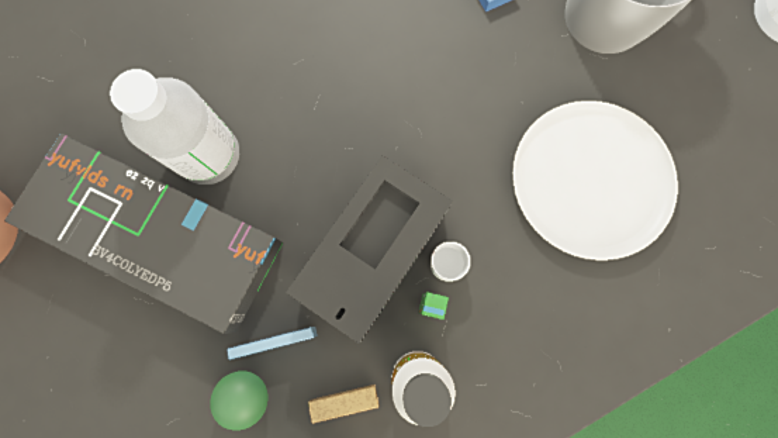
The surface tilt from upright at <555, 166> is 90 deg.
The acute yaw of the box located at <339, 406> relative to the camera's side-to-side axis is 13 deg.
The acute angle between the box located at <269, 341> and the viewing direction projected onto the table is 76 deg.
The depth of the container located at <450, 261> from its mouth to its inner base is 2 centimeters.
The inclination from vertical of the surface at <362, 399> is 89 deg.
